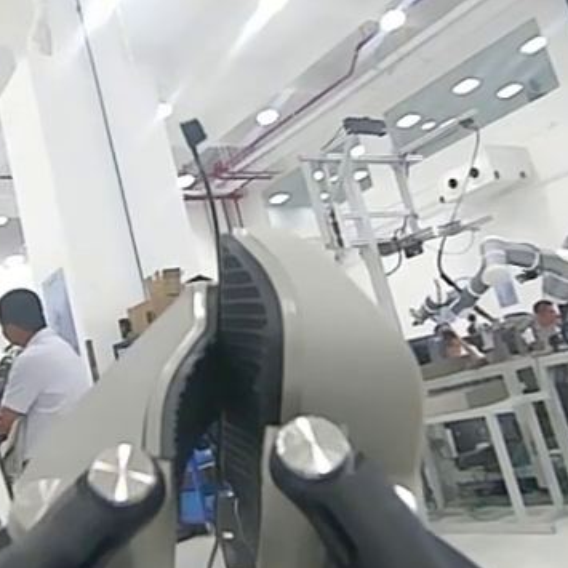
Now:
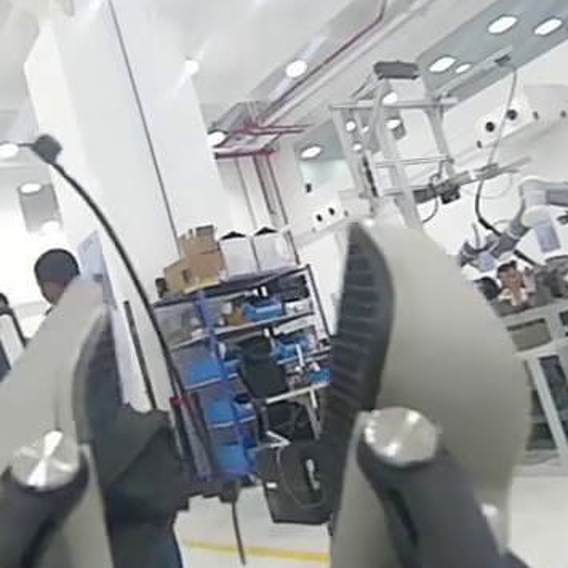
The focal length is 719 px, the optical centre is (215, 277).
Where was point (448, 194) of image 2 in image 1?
[412, 248]
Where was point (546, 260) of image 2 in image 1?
[504, 316]
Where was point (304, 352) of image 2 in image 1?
hidden
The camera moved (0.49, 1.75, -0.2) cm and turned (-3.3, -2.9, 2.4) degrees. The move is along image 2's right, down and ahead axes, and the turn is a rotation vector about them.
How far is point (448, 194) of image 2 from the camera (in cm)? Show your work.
Match in image 1: (412, 248)
Lens distortion: small
Without the rotation = (412, 248) rotated by (3.3, 2.9, -2.4) degrees = (450, 196)
Disparity in x = 450 − 448 = 2 px, too small to triangulate
Depth ≈ 429.4 cm
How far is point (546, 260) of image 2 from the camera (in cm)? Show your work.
Match in image 1: (504, 316)
Lens distortion: small
Without the rotation = (504, 316) rotated by (3.3, 2.9, -2.4) degrees = (547, 262)
Disparity in y = 262 − 260 = 2 px, too small to triangulate
Depth ≈ 392.3 cm
